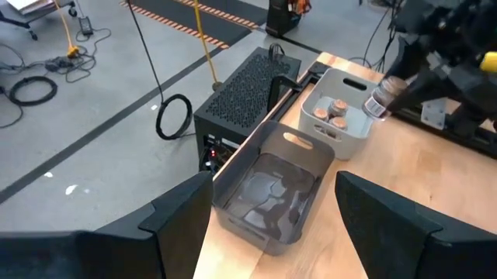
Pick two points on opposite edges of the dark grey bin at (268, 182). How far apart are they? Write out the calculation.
Real span ~ 20.5 cm
Edges: (244, 238), (293, 129)
Apparent span = sqrt((293 - 244)**2 + (238 - 129)**2) = 120 px
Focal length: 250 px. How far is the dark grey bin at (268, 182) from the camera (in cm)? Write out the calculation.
Distance from the camera = focal length * real span / apparent span = 250 * 20.5 / 120 = 42.7 cm
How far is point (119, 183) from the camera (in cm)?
136.4
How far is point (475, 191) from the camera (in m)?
0.495
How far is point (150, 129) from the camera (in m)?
1.632
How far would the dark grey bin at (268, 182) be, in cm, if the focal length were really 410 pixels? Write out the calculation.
Distance from the camera = focal length * real span / apparent span = 410 * 20.5 / 120 = 70.0 cm
